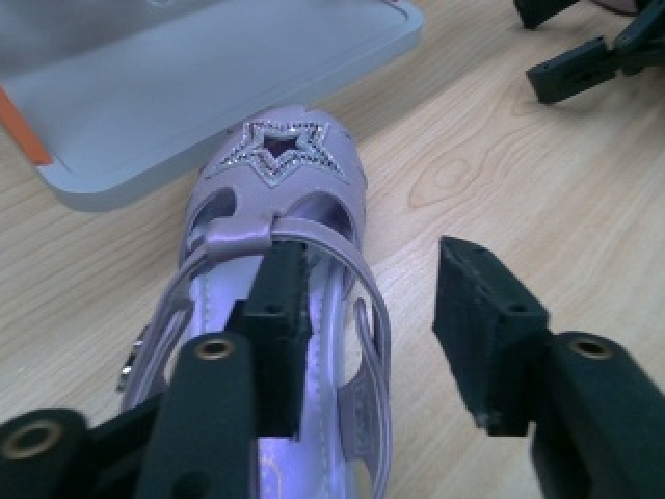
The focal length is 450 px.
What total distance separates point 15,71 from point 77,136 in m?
0.065

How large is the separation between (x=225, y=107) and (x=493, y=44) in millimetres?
188

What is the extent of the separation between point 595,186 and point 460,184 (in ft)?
0.236

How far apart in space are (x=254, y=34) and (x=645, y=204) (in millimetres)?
233

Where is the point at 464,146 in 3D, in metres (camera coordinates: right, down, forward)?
(0.070, -0.054, 0.239)

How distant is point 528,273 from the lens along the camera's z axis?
0.647 feet

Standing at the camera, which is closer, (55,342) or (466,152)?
(55,342)

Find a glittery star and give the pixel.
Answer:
[287, 156]

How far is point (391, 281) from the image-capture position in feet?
0.617

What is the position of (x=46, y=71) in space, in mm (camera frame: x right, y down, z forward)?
(-150, -93, 233)

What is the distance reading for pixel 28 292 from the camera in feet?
0.563

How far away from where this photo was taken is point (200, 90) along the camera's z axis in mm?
234

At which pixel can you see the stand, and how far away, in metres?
[200,86], 0.235 metres

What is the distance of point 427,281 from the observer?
0.622 ft

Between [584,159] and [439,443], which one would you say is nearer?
[439,443]

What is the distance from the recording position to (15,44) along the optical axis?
243 millimetres

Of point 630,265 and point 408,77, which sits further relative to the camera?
point 408,77

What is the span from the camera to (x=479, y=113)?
0.256 m

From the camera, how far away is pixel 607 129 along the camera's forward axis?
25.9 centimetres
